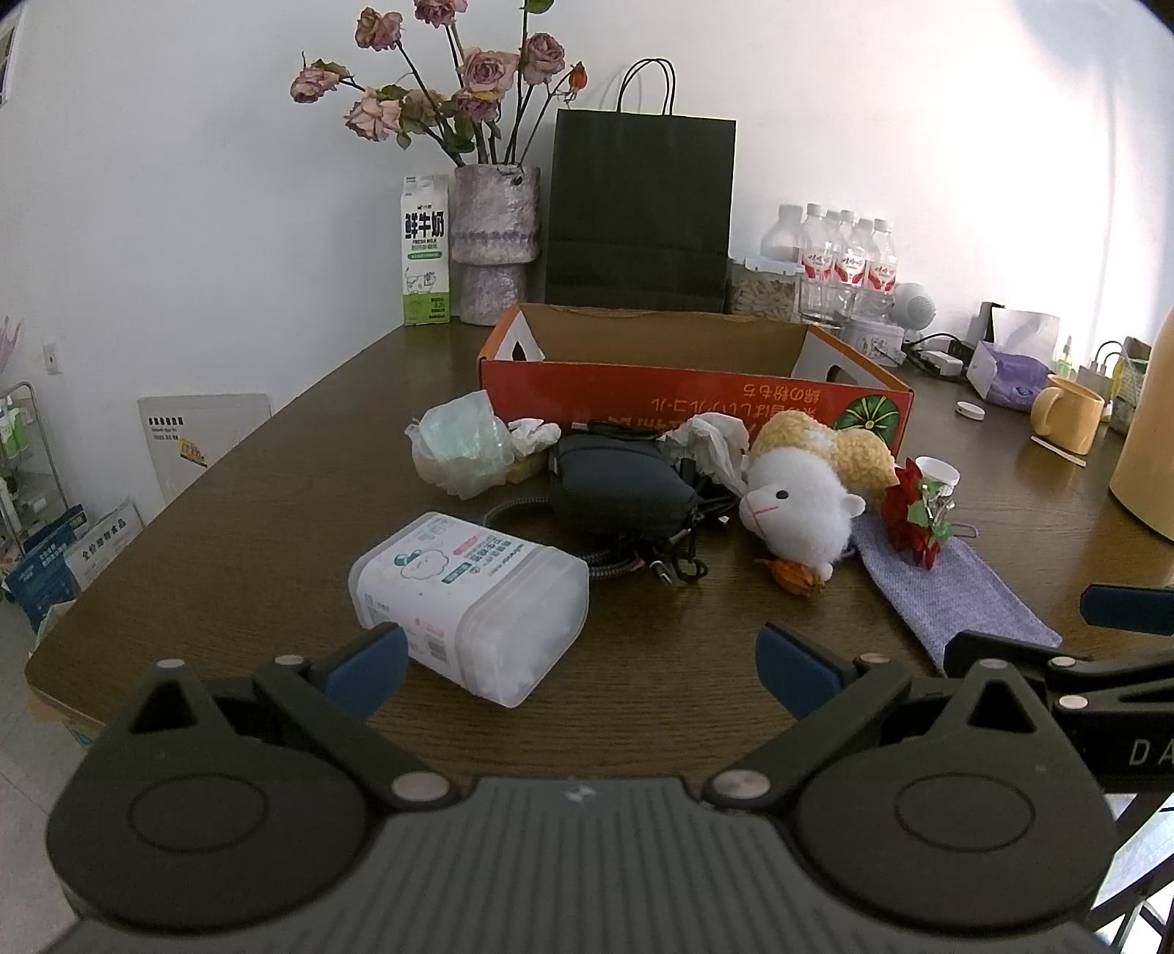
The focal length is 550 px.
the plastic bag at pixel (462,452) real width (m): 0.058
measured depth of the orange cardboard box (m): 0.358
distance camera to the milk carton at pixel (425,194) (m): 0.699
point-to-point distance the milk carton at pixel (425,194)–the plastic bag at pixel (462,452) (m): 0.594
